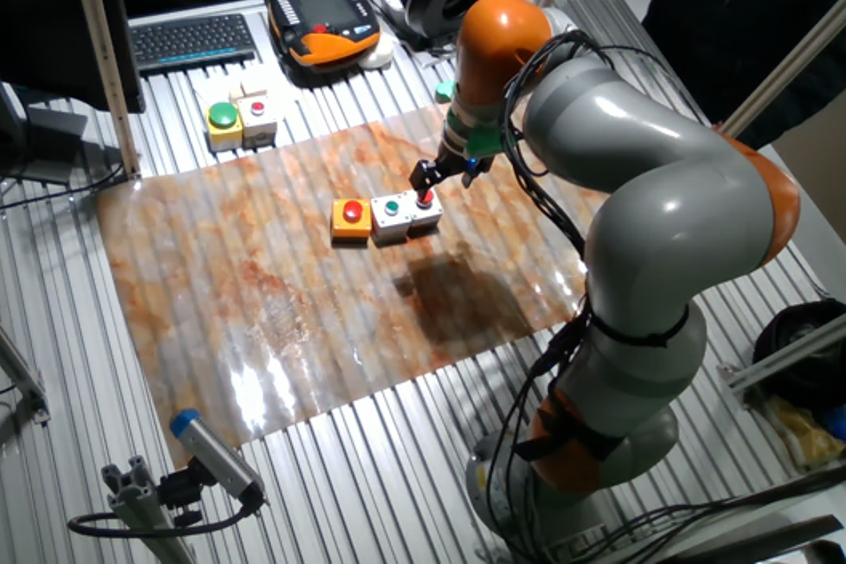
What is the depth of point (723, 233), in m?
0.695
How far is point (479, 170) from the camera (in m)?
1.306
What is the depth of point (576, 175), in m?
0.858
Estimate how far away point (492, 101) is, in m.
1.042
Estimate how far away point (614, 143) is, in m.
0.816
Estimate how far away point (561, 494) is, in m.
0.975
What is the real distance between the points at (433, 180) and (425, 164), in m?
0.047
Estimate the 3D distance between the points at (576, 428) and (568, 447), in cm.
3.0
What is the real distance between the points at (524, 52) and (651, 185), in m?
0.317
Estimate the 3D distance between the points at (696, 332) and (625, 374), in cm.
9.1
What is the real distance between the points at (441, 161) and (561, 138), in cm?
39.9
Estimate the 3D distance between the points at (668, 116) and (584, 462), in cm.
43.7
